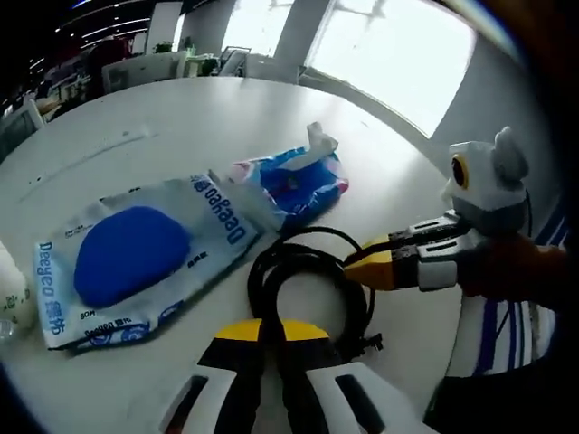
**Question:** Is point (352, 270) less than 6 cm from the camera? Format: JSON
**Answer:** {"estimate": false}

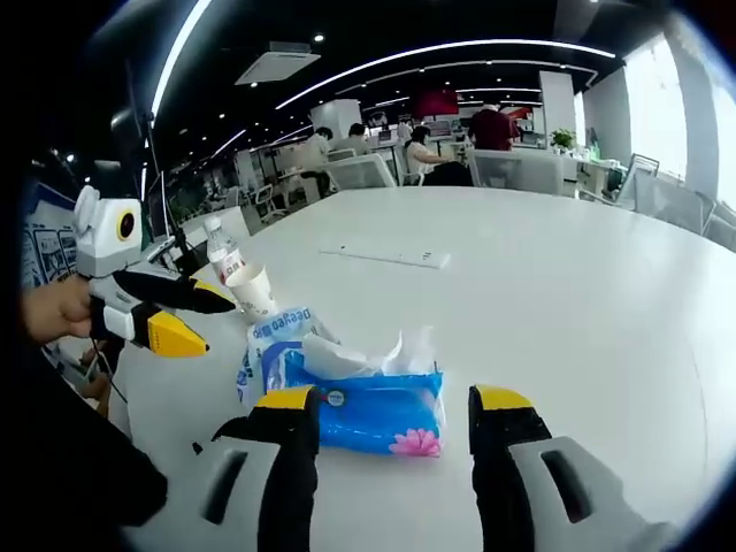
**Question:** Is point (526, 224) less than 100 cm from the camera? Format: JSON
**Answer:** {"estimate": true}

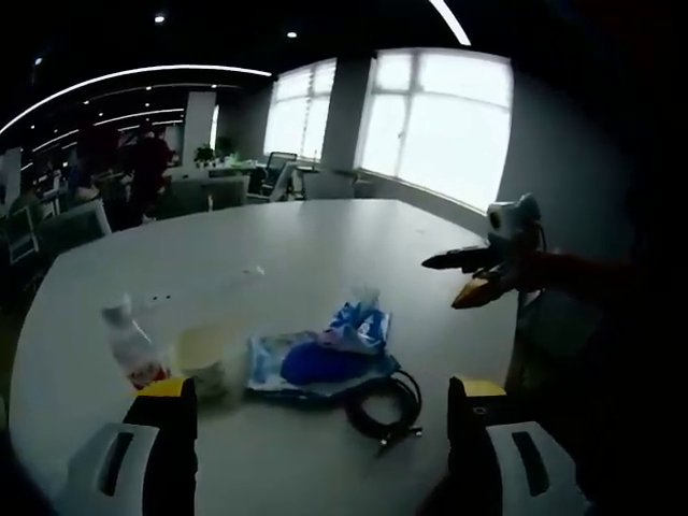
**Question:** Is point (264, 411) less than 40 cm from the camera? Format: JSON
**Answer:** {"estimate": true}

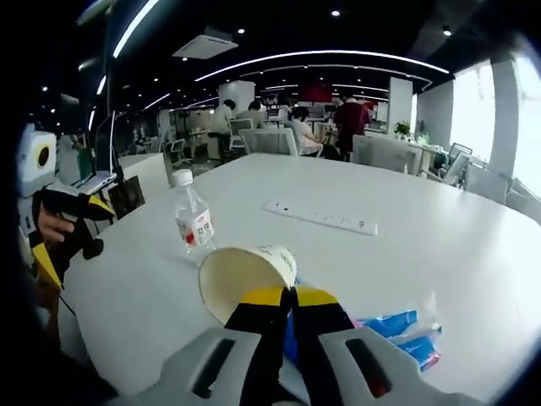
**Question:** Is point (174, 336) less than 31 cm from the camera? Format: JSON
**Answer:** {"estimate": true}

